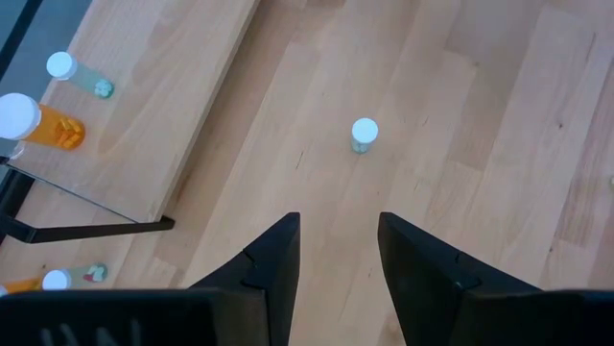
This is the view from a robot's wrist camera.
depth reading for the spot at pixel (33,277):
38.8 centimeters
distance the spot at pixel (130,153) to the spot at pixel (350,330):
32.3 centimeters
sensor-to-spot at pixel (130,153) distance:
35.5 centimeters
